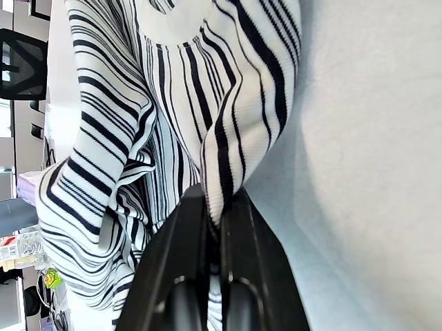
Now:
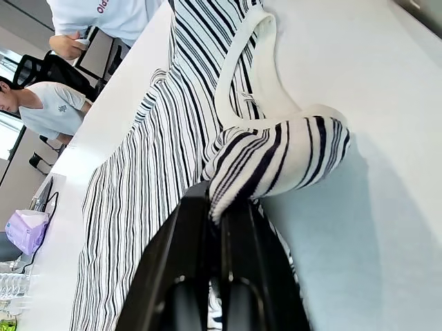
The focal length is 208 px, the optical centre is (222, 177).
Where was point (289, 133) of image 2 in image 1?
moved
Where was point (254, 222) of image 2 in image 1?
on the gripper
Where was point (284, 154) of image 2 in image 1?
moved
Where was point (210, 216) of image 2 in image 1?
on the gripper
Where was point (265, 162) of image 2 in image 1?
moved
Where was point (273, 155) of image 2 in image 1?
moved
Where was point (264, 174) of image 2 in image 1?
moved
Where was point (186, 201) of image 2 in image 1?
on the gripper
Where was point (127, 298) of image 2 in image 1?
on the gripper
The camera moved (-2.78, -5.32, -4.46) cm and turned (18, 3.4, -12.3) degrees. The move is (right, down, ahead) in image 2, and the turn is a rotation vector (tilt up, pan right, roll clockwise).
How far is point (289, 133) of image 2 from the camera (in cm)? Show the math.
Match in image 1: it moved, so can't triangulate
Depth by eye: about 7.1 cm
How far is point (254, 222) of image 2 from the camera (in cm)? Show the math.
Match in image 1: it moves with the camera, so can't triangulate
Depth by eye: about 6.2 cm
